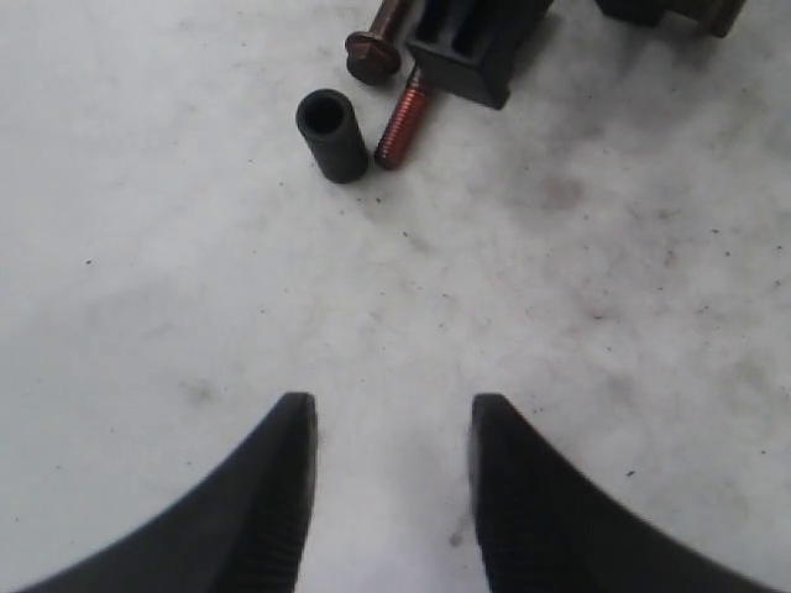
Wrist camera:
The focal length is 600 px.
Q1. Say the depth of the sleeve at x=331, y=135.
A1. around 18.2 cm

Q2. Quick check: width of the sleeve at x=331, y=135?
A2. around 1.7 cm

